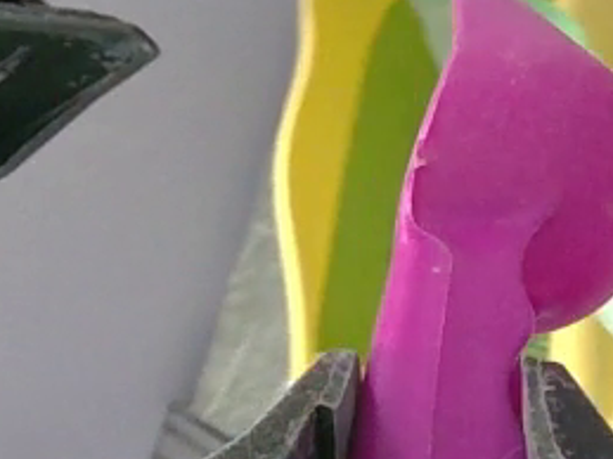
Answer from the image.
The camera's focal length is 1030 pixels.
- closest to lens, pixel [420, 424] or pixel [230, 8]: pixel [420, 424]
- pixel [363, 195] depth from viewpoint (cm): 72.0
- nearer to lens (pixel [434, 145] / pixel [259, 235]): pixel [434, 145]
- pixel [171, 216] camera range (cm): 95.2
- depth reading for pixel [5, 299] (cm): 88.9
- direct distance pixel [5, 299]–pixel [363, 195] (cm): 33.7
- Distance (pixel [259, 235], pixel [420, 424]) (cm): 82.8
